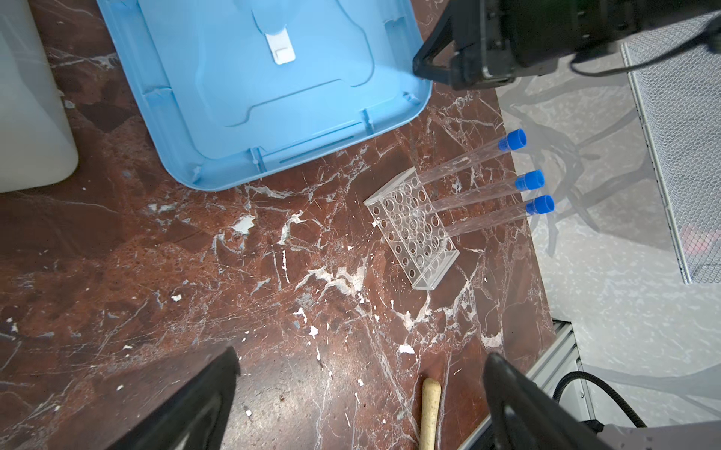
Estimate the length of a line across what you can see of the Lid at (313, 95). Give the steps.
Real size ≈ 24.9 cm
Endpoints: (134, 95), (429, 95)
Apparent size = 429 - 134 = 295 px
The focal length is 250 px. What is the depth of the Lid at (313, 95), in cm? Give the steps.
Depth = focal length × real size / apparent size = 250 × 24.9 / 295 = 21.1 cm
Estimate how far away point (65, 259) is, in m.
0.18
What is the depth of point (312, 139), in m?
0.23
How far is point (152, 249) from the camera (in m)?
0.21
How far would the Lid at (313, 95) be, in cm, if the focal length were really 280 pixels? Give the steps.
Depth = focal length × real size / apparent size = 280 × 24.9 / 295 = 23.6 cm
